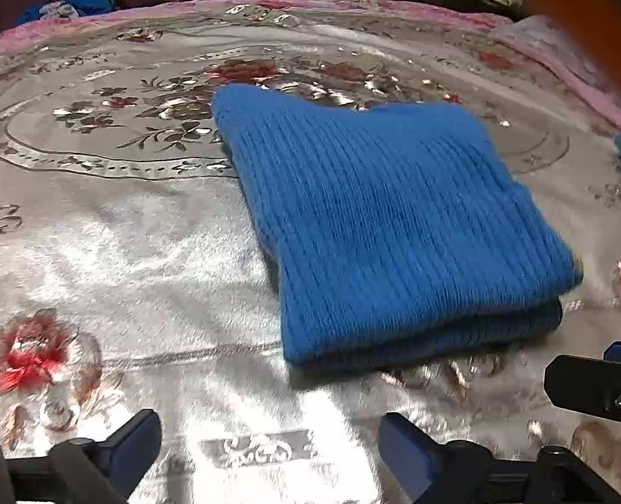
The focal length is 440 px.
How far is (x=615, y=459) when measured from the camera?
0.170 meters

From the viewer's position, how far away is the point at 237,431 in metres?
0.172

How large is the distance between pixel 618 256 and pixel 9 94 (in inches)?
27.74

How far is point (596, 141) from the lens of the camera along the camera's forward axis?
53.6 cm

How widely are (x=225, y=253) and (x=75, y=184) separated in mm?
144

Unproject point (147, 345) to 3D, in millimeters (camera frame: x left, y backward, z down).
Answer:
(79, -197, 44)

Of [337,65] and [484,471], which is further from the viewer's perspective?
[337,65]

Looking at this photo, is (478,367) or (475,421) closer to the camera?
(475,421)

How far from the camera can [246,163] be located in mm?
256

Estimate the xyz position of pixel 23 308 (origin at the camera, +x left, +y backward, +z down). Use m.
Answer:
(0.158, -0.202, 0.027)

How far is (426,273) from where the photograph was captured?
0.659 ft

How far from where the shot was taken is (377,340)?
185mm

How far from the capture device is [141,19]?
32.29 inches

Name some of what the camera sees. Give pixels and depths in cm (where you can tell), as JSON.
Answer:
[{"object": "shiny floral bedspread", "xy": [79, 263], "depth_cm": 23.1}, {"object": "orange cable", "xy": [616, 58]}, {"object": "blue ribbed knit garment", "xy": [388, 228], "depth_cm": 21.6}]

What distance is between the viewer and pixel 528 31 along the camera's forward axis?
34.01 inches

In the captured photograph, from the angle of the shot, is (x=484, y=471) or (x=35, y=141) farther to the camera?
(x=35, y=141)

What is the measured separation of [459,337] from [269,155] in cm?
14.5

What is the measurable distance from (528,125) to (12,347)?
0.576m
